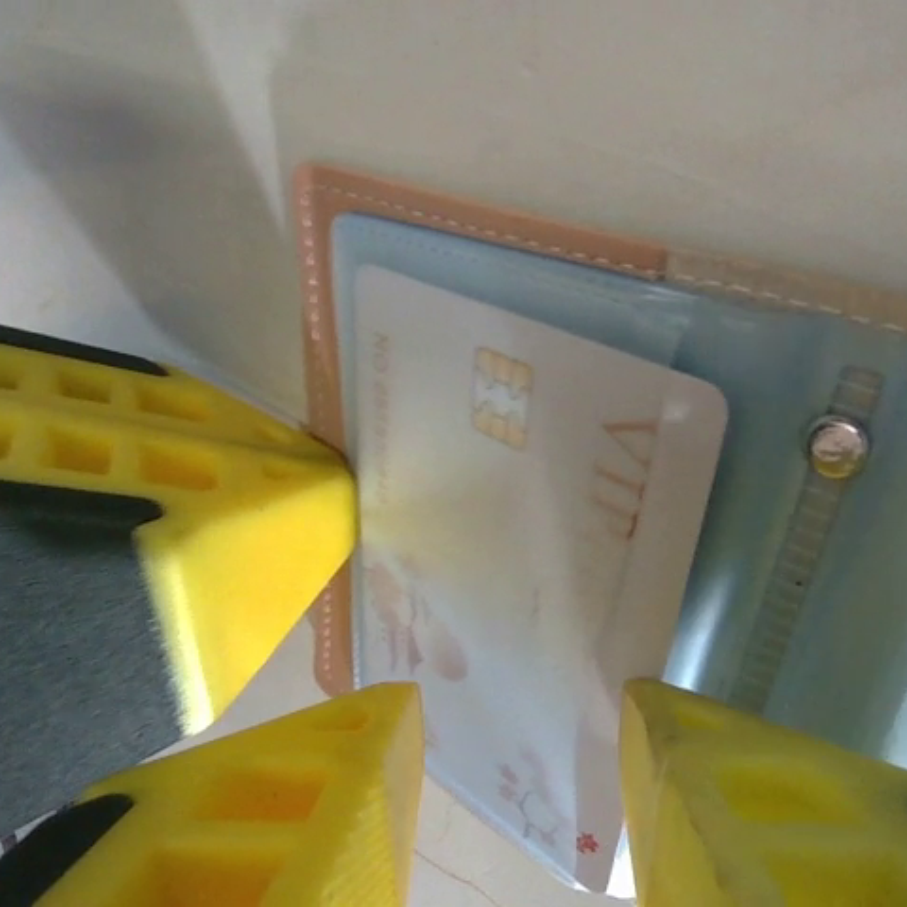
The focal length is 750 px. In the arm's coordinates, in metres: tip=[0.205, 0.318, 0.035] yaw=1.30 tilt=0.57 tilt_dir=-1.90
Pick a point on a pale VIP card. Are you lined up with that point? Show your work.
Pale VIP card: pixel (535, 462)
Going straight down, the gripper lands at: (574, 659)
Offset right in the image ≈ -0.008 m
Offset up in the image ≈ 0.028 m
Image right, in the arm's axes = (cos(yaw), sin(yaw)) = (cos(1.30), sin(1.30)) = (0.267, 0.964)
Image up, in the arm's axes = (-sin(yaw), cos(yaw)) = (-0.964, 0.267)
Move = offset right · image right + offset up · image up = -0.008 · (0.267, 0.964) + 0.028 · (-0.964, 0.267) = (-0.029, 0.000) m
Target = tip + move = (0.205, 0.318) + (-0.029, 0.000) = (0.176, 0.318) m
Distance to move = √((-0.029)² + 0.000²) = 0.029 m
Lined up (within 0.02 m)? 0.029 ≥ 0.02, so no
